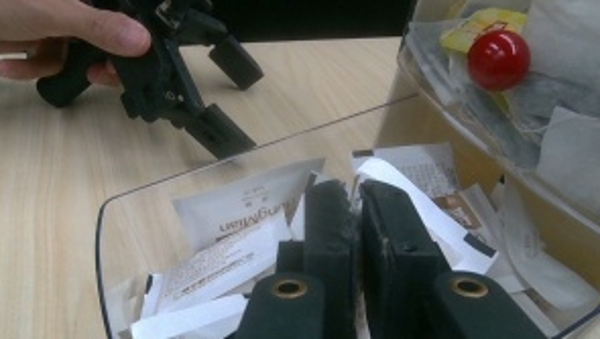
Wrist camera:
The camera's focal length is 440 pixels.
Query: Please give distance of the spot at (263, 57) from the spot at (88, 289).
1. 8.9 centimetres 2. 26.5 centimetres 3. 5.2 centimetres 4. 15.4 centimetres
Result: 2
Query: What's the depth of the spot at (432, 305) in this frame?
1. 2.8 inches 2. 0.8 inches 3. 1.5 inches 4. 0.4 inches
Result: 1
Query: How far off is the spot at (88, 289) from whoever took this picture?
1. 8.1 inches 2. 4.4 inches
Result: 1
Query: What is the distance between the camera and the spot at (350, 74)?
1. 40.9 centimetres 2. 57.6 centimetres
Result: 1
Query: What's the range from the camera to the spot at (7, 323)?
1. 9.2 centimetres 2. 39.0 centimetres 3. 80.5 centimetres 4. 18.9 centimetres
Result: 4
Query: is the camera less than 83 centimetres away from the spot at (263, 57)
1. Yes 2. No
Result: 1
